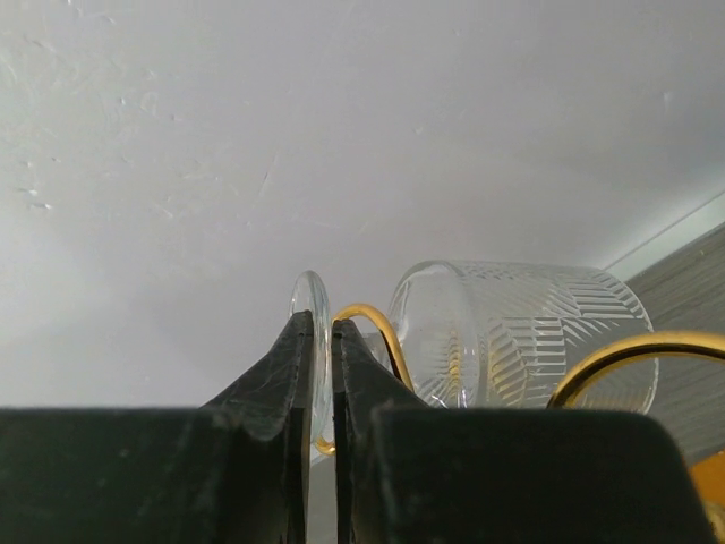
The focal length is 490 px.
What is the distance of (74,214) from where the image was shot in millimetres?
335

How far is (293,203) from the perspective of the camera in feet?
1.161

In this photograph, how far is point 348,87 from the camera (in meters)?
0.284

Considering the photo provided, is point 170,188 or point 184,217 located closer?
point 170,188

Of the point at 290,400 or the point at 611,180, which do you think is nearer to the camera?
the point at 290,400

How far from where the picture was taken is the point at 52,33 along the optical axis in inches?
9.20

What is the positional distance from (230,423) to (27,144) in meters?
0.327

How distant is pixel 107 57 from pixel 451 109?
198mm

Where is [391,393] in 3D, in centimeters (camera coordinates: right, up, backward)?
(0.5, -2.2, -8.8)

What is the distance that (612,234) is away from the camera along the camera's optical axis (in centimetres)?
43.2

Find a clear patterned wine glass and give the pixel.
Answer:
[520, 333]

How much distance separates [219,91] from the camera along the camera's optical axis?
0.273 meters

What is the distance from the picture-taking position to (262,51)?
258 millimetres

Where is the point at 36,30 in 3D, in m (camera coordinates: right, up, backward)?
(-0.161, 0.120, -0.231)

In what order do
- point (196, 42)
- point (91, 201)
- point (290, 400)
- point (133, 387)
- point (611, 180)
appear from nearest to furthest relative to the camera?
point (290, 400) < point (196, 42) < point (91, 201) < point (611, 180) < point (133, 387)

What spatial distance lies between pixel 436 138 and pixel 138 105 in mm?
184

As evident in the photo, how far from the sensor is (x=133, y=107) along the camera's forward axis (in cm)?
27.3

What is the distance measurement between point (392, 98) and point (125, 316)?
1.043 feet
